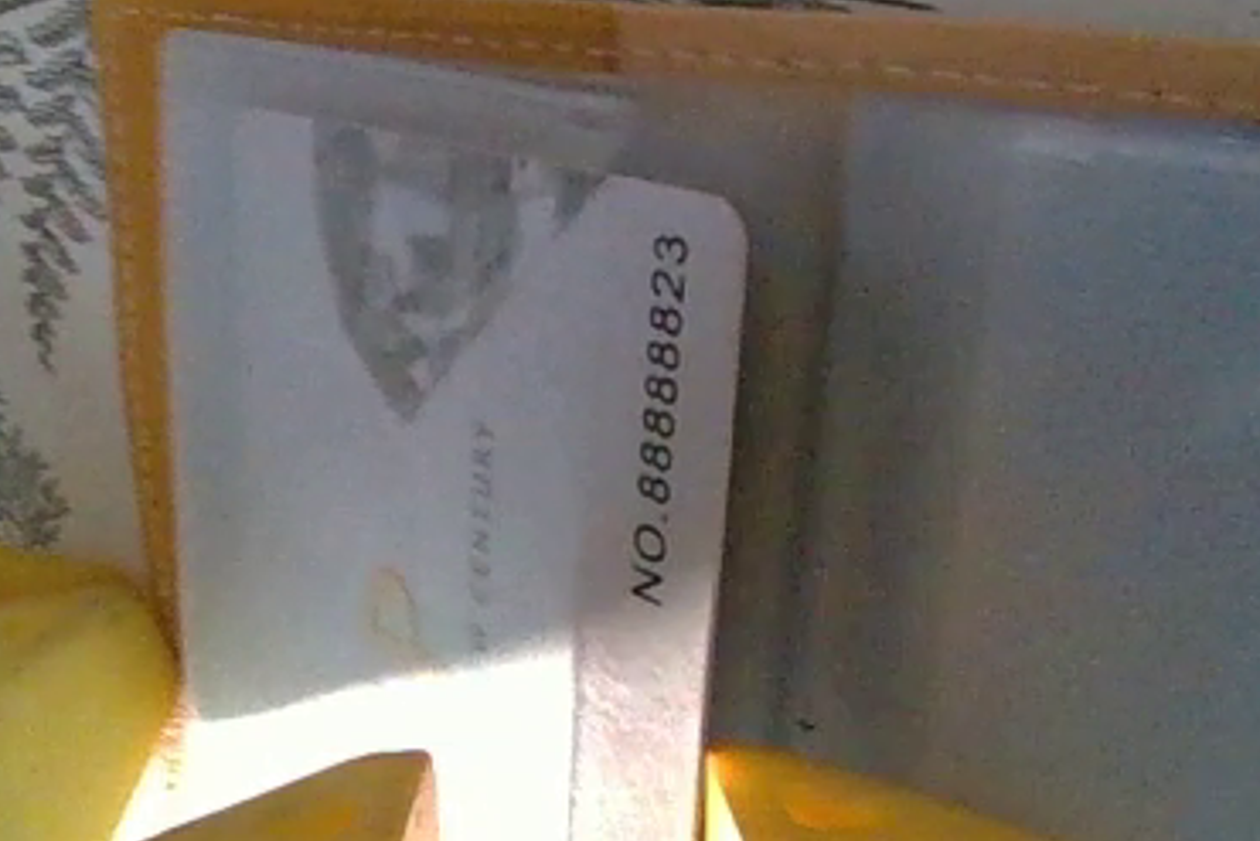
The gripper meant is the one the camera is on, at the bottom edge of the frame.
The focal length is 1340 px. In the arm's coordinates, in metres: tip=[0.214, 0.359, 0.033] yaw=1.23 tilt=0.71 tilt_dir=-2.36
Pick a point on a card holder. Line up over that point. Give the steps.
Card holder: pixel (1179, 478)
Going straight down, the gripper lands at: (617, 780)
Gap right in the picture: about 0.036 m
Gap up in the picture: about 0.028 m
Picture right, in the arm's axes = (cos(yaw), sin(yaw)) = (cos(1.23), sin(1.23)) = (0.334, 0.942)
Picture up, in the arm's axes = (-sin(yaw), cos(yaw)) = (-0.942, 0.334)
Move = gap right * picture right + gap up * picture up = 0.036 * (0.334, 0.942) + 0.028 * (-0.942, 0.334) = (-0.014, 0.043) m
Target = tip + move = (0.214, 0.359) + (-0.014, 0.043) = (0.200, 0.402) m
Length of the move = sqrt((-0.014)^2 + 0.043^2) = 0.045 m
Lined up before the move (within 0.02 m)? 0.045 >= 0.02, so no
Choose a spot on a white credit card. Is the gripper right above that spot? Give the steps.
White credit card: pixel (454, 376)
Going straight down, the gripper lands at: (617, 780)
Gap right in the picture: about -0.014 m
Gap up in the picture: about 0.029 m
Picture right, in the arm's axes = (cos(yaw), sin(yaw)) = (cos(1.23), sin(1.23)) = (0.334, 0.942)
Picture up, in the arm's axes = (-sin(yaw), cos(yaw)) = (-0.942, 0.334)
Move = gap right * picture right + gap up * picture up = -0.014 * (0.334, 0.942) + 0.029 * (-0.942, 0.334) = (-0.032, -0.004) m
Target = tip + move = (0.214, 0.359) + (-0.032, -0.004) = (0.182, 0.355) m
Length of the move = sqrt((-0.032)^2 + (-0.004)^2) = 0.032 m
Lined up (within 0.02 m)? 0.032 >= 0.02, so no
